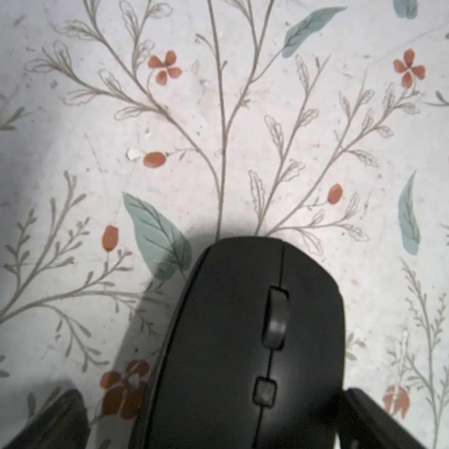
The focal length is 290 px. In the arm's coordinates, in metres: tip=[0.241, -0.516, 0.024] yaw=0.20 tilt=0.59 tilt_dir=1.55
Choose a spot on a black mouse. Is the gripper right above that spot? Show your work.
Black mouse: at (244, 339)
Going straight down, the gripper lands at: (209, 403)
Gap right in the image ≈ 0.008 m
Gap up in the image ≈ 0.022 m
Image right, in the arm's axes = (cos(yaw), sin(yaw)) = (cos(0.20), sin(0.20)) = (0.980, 0.199)
Image up, in the arm's axes = (-sin(yaw), cos(yaw)) = (-0.199, 0.980)
Move = gap right * image right + gap up * image up = 0.008 * (0.980, 0.199) + 0.022 * (-0.199, 0.980) = (0.003, 0.023) m
New position = tip + move = (0.241, -0.516) + (0.003, 0.023) = (0.244, -0.493) m
Distance to move = sqrt(0.003^2 + 0.023^2) = 0.023 m
Lined up (within 0.02 m)? 0.023 >= 0.02, so no
